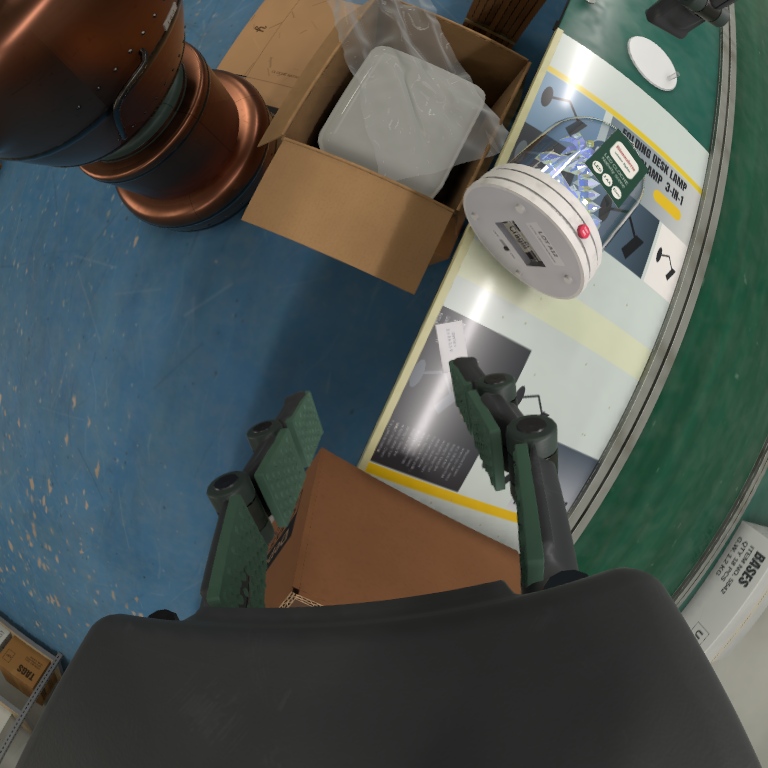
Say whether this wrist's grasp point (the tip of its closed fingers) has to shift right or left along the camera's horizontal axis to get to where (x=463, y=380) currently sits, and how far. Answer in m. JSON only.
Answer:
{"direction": "right", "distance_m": 0.033}

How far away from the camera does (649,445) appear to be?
1.616 feet

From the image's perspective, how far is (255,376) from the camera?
3.878ft

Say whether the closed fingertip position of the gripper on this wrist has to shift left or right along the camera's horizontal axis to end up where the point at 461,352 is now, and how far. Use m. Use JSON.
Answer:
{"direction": "right", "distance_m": 0.090}

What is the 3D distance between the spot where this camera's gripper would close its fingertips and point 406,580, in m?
0.207

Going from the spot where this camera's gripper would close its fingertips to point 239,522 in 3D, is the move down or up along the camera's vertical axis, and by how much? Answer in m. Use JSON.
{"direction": "down", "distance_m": 0.027}

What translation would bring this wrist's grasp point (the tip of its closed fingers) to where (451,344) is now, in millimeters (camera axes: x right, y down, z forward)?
(78, -59, 263)

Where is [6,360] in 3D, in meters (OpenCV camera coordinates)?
(-1.651, -0.103, 1.081)

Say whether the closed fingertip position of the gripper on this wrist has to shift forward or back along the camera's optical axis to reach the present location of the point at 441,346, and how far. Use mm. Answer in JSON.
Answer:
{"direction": "forward", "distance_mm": 263}

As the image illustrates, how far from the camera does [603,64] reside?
34.9 cm

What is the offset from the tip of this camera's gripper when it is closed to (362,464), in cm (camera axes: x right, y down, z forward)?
(-2.6, 8.5, 29.3)

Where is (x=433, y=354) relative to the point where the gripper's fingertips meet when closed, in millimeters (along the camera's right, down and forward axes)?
(58, -48, 267)

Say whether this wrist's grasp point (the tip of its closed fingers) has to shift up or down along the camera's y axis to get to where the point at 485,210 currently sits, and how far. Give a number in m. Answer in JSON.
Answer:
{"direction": "up", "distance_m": 0.182}

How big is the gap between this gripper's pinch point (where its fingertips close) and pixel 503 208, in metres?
0.245

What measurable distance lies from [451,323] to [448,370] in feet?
0.180

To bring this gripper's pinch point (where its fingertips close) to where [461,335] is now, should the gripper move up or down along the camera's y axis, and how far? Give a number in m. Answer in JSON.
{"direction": "up", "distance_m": 0.070}

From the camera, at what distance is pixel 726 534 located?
1.858ft

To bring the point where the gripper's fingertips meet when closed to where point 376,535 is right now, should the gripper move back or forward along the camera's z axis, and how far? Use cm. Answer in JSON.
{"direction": "forward", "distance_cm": 17.5}

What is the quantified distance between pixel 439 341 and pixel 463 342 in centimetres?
2.9

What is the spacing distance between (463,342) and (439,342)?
0.094 feet
